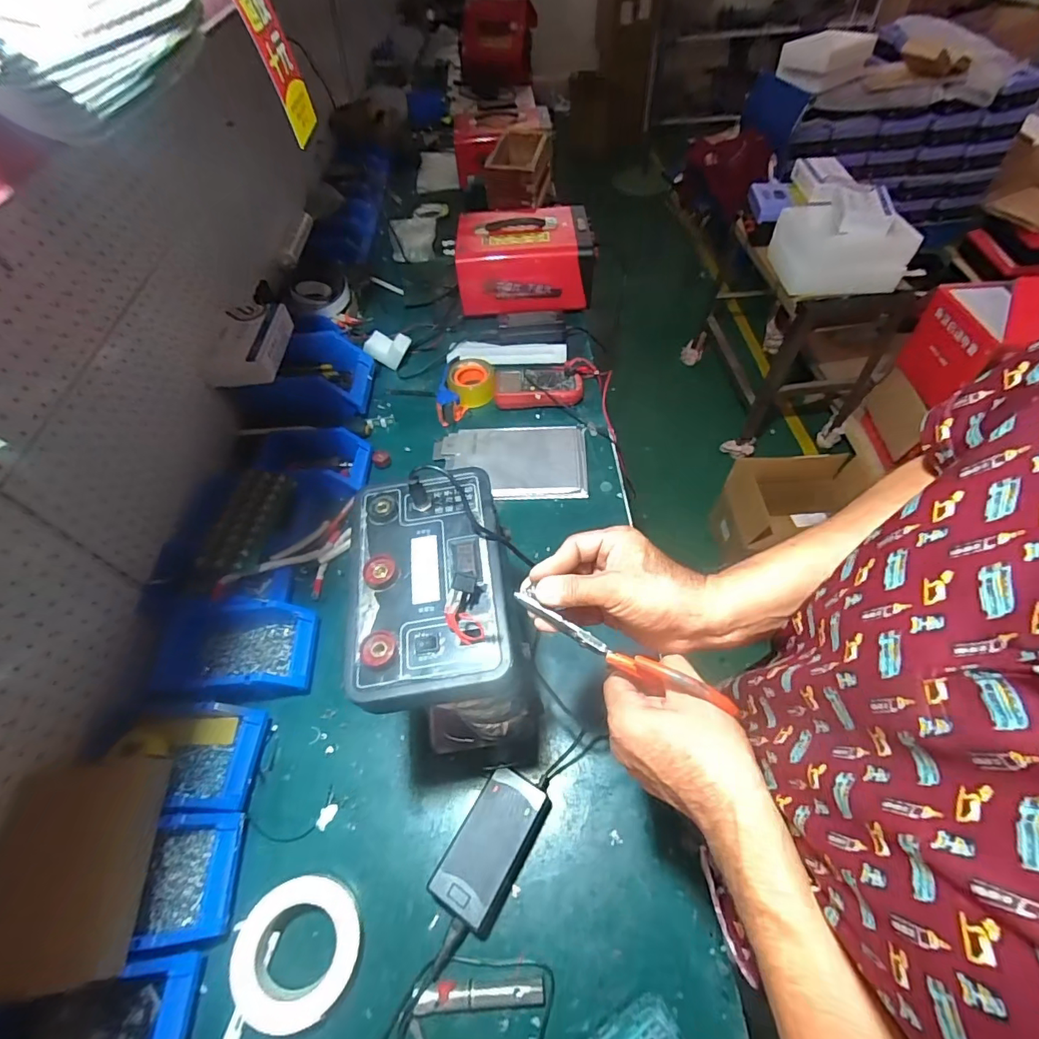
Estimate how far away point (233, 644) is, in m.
0.64
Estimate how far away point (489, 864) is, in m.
0.53
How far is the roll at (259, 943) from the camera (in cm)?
49.9
